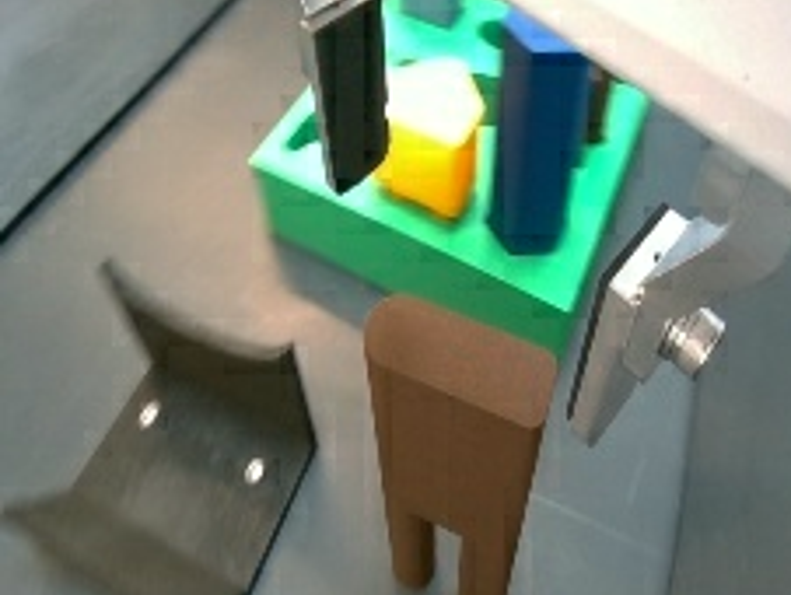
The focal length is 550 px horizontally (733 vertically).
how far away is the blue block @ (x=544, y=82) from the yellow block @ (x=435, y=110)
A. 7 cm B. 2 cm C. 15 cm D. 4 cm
A
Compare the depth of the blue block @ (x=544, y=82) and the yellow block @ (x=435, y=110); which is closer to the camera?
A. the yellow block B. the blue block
B
